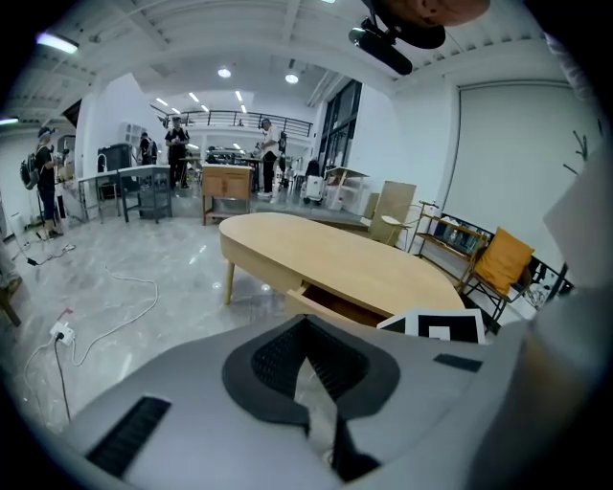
- Looking at this photo, would you say the drawer near (335, 306) is nearer to the camera than the point at (363, 139)?
- Yep
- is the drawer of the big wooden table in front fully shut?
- no, the drawer is pulled open.
- Depth of the table near (325, 253) from the viewer?
- 18.4 inches
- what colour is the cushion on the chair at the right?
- orange
- I want to know how far the table near (325, 253) is from the point at (188, 239).
- 59.1 inches
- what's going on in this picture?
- a wide view of a bright indoor workspace with a light wooden table up close, a chair and shelf off to the right, cables on the floor and several people standing in the back.
